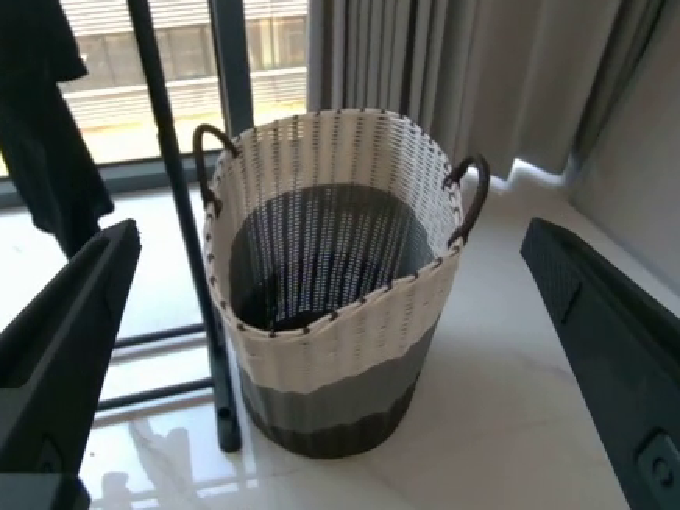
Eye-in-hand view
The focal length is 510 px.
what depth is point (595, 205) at approx. 1.601 meters
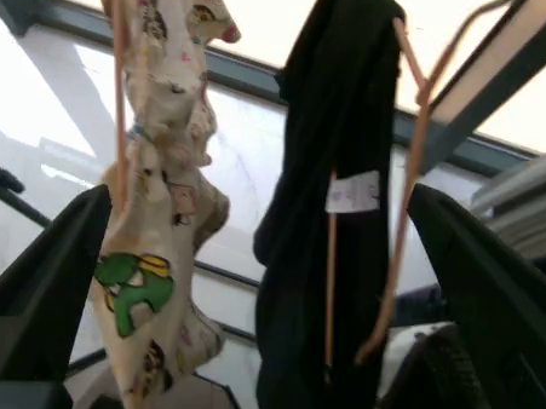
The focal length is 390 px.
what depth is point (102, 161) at approx. 1.025 meters
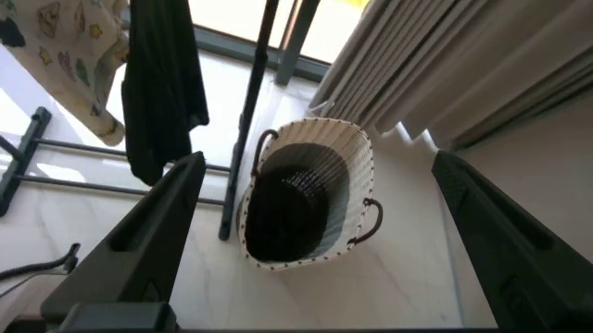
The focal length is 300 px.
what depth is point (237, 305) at approx. 1.235 meters
